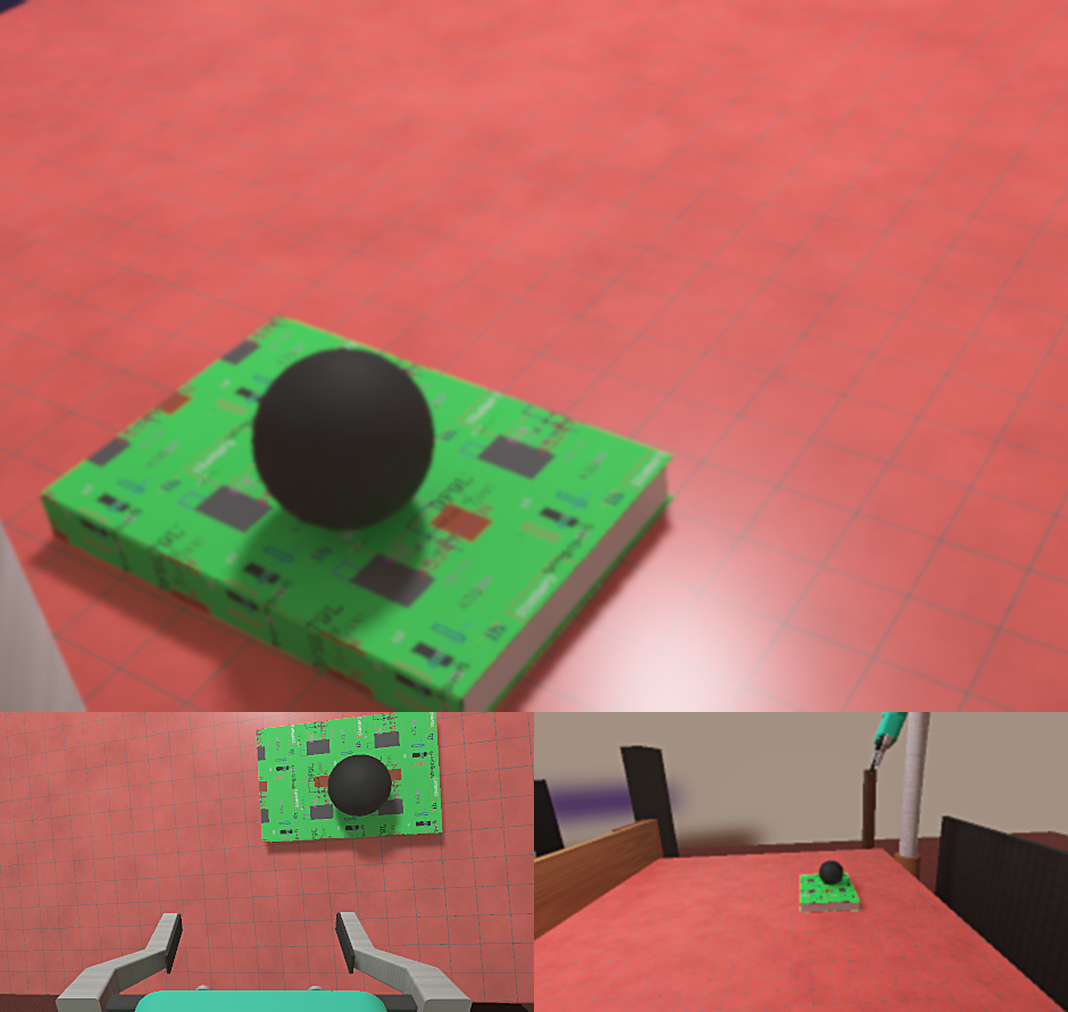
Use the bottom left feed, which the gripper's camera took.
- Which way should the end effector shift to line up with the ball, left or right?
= right
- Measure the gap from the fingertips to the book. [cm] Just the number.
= 32.0
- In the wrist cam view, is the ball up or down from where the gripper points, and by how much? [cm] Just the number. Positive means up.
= +0.4
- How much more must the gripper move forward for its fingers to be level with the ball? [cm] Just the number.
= 22.7
